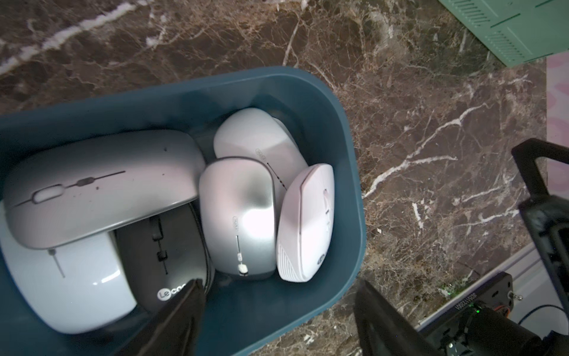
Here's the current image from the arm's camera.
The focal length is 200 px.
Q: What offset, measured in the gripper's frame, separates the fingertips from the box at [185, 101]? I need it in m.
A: Left 0.056m, up 0.072m and forward 0.064m
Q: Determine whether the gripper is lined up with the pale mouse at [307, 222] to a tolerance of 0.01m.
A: No
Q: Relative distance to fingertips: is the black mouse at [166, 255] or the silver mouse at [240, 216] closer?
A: The silver mouse
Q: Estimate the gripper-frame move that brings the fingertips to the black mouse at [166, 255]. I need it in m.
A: Left 0.083m, down 0.028m and forward 0.046m
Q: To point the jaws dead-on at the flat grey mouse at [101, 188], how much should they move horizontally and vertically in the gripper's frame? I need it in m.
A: Left 0.111m and up 0.026m
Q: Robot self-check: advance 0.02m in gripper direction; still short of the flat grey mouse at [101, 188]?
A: Yes
